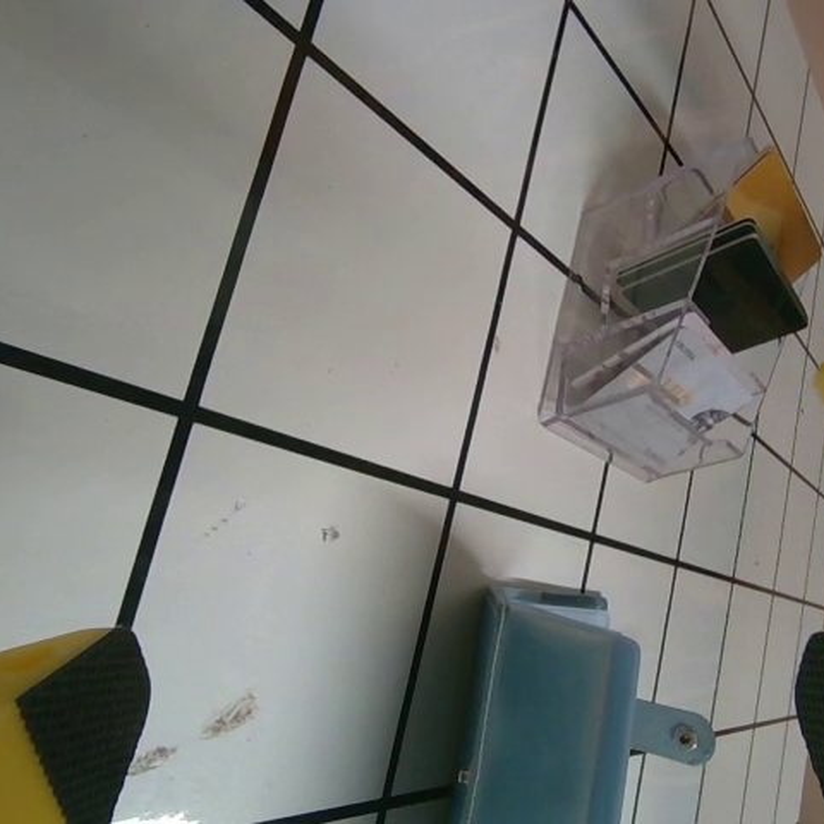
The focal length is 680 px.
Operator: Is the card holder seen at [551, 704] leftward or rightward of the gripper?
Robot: right
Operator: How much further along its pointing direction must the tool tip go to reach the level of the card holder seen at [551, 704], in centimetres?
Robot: 8.9 cm
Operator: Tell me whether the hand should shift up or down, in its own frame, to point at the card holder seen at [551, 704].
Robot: down
